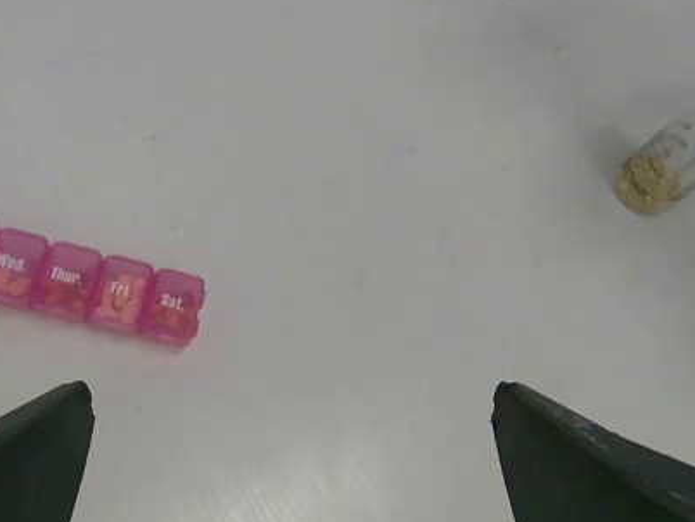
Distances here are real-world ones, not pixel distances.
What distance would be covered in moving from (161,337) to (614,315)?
314 mm

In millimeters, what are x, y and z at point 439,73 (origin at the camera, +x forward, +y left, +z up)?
(546, -68, 143)

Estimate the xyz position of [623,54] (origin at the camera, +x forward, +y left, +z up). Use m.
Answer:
(0.645, -0.243, 0.182)

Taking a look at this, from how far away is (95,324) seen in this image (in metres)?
0.345

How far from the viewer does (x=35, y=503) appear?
0.112 meters

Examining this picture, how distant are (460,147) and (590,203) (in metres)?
0.109

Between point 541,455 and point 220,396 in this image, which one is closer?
point 541,455

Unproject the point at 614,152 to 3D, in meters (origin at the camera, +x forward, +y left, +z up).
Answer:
(0.573, -0.212, 0.085)

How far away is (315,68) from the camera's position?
0.503 meters

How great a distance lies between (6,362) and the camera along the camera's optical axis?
13.12 inches

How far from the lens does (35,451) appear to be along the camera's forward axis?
113 mm

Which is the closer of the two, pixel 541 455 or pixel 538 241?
pixel 541 455

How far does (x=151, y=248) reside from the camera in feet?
1.285

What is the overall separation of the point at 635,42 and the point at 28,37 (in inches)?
20.50

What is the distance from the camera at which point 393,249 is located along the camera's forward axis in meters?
0.451

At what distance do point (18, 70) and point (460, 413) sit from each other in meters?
0.345

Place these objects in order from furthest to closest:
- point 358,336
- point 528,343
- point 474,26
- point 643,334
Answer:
point 474,26, point 643,334, point 528,343, point 358,336

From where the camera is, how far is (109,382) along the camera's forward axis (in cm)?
34.6

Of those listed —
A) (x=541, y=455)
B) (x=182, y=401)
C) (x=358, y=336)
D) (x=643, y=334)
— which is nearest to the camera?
(x=541, y=455)

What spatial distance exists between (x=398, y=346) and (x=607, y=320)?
0.533 ft

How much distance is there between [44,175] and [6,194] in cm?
2.5

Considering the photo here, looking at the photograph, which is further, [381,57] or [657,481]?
[381,57]

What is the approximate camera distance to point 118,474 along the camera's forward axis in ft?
1.070
